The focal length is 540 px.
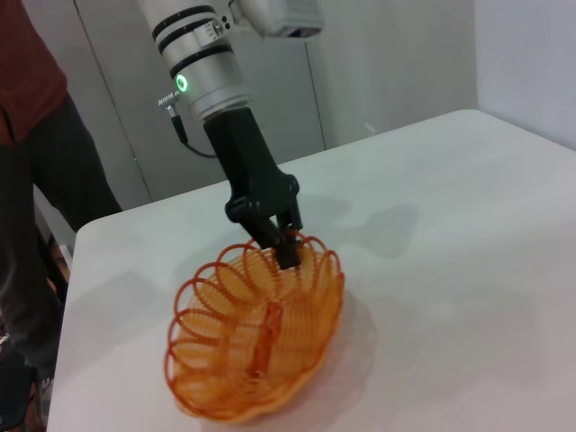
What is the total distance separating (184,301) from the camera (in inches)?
21.61

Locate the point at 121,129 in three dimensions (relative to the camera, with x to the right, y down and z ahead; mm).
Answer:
(-567, -294, 1800)

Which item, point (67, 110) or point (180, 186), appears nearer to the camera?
point (67, 110)

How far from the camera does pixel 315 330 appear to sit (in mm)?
431

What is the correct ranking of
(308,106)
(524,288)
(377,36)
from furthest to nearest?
1. (308,106)
2. (377,36)
3. (524,288)

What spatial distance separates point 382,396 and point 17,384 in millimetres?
1533

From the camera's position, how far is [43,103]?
1108 mm

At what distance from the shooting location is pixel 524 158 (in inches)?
26.59

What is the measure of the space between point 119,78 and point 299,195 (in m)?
1.23

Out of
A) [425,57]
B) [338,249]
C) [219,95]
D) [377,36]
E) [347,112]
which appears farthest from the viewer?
[347,112]

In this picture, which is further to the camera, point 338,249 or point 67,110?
point 67,110

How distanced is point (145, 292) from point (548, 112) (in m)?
0.53

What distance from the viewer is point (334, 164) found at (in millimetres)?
770

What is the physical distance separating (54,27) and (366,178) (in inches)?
51.33

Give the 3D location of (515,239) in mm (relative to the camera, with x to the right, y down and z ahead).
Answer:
(216, 21, 536)

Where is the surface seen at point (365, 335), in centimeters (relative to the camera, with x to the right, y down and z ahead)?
(6.0, 9.8, 45.8)

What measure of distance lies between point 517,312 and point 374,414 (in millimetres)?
153

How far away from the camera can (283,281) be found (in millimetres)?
469

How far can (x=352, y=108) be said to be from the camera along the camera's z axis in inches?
59.60

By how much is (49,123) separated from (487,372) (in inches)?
40.60

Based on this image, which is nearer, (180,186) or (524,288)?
(524,288)

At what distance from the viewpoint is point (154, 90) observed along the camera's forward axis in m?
1.77

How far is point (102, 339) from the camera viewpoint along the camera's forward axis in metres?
0.52
